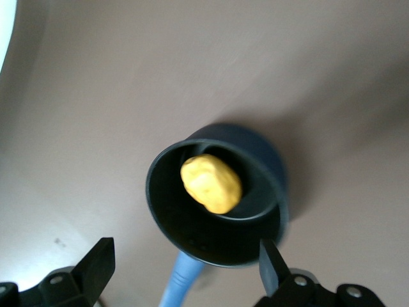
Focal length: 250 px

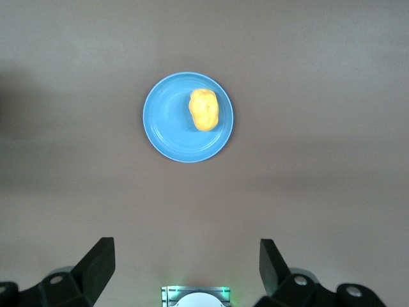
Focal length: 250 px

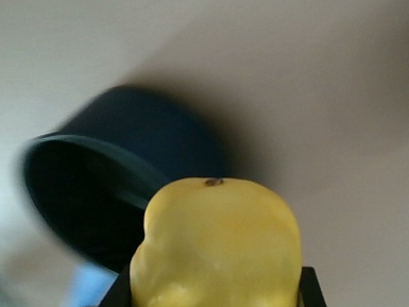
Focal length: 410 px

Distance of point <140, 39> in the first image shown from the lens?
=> Point <140, 39> in the first image shown is at a depth of 32.5 centimetres.
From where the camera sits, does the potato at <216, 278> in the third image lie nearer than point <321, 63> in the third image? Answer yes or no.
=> Yes
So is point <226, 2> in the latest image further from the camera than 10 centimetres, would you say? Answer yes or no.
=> Yes
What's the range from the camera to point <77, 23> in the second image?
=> Looking through the camera, point <77, 23> in the second image is about 51.3 centimetres away.
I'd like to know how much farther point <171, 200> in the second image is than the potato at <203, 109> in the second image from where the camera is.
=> Point <171, 200> in the second image sits deeper in the scene than the potato at <203, 109> in the second image, by 11.7 centimetres.
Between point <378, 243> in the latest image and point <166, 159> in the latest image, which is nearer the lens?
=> In the comparison between point <166, 159> in the latest image and point <378, 243> in the latest image, the closer to the camera is point <166, 159> in the latest image.
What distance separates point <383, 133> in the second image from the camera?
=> Point <383, 133> in the second image sits 56.7 centimetres from the camera.
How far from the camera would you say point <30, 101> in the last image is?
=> Point <30, 101> in the last image appears at a camera distance of 44.0 centimetres.
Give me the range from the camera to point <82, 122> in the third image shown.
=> The range from the camera to point <82, 122> in the third image shown is 31.3 centimetres.
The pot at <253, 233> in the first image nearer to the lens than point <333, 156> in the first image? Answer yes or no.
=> No
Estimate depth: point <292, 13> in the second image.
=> Measured from the camera, point <292, 13> in the second image is 50.3 centimetres away.
